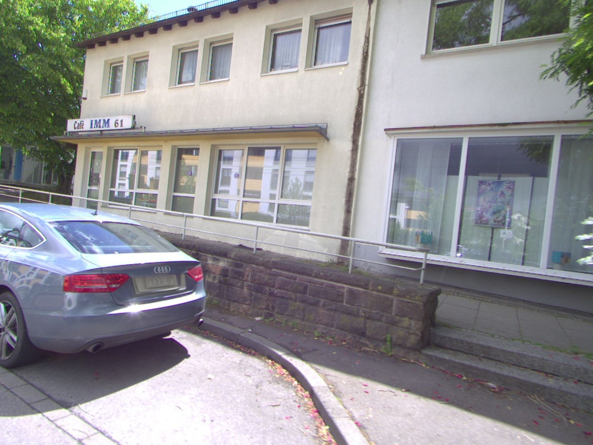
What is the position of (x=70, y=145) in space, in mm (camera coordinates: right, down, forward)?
(-8480, -2776, 13509)

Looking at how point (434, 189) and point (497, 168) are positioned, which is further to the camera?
point (497, 168)

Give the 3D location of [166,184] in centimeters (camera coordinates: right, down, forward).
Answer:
(-396, -112, 1107)

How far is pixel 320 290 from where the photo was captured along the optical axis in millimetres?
4651

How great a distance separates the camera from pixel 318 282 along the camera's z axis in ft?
15.4

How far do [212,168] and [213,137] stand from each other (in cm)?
98

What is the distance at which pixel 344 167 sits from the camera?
831 centimetres

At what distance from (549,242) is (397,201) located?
2761mm

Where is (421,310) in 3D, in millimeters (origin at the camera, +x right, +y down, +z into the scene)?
(1366, 931, 4024)

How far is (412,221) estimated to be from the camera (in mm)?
7704

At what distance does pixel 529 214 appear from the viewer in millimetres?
6688

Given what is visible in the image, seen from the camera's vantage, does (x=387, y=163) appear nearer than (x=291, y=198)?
Yes

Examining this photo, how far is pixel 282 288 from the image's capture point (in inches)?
194

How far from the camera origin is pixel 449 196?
7441mm

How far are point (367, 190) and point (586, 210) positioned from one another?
3.83 metres

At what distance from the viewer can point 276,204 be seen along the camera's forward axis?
9386mm

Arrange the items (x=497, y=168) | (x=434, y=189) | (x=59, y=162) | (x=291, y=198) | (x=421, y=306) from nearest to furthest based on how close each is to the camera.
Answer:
(x=421, y=306)
(x=434, y=189)
(x=291, y=198)
(x=497, y=168)
(x=59, y=162)

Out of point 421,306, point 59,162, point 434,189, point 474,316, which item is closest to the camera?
point 421,306

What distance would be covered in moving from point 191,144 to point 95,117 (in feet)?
16.4

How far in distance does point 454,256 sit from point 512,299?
1.27 meters

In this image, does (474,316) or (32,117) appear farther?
(32,117)

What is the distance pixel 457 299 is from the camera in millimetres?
6284

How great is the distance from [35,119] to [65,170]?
3730 mm
